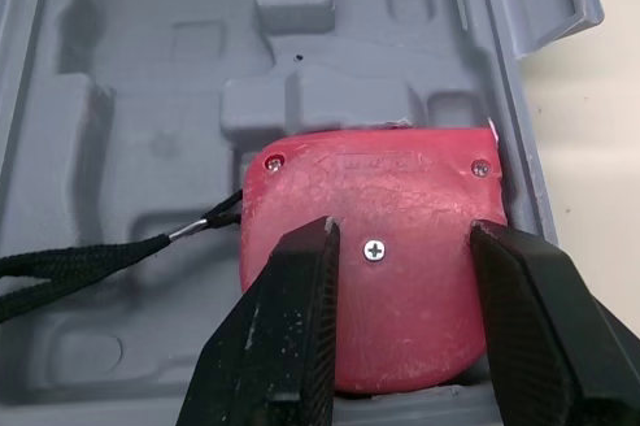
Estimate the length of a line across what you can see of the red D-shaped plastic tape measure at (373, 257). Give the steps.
Physical span ≈ 5.4 cm
Edges: (373, 130), (373, 392)
Apparent span = 392 - 130 = 262 px
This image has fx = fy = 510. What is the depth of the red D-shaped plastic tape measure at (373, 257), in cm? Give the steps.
Depth = focal length · physical span / apparent span = 510 · 5.4 / 262 = 10.5 cm
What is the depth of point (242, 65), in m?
0.14
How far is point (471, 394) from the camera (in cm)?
9.4
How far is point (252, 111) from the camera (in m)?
0.12
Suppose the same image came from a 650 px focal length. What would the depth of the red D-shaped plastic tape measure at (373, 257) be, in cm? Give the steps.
Depth = focal length · physical span / apparent span = 650 · 5.4 / 262 = 13.4 cm
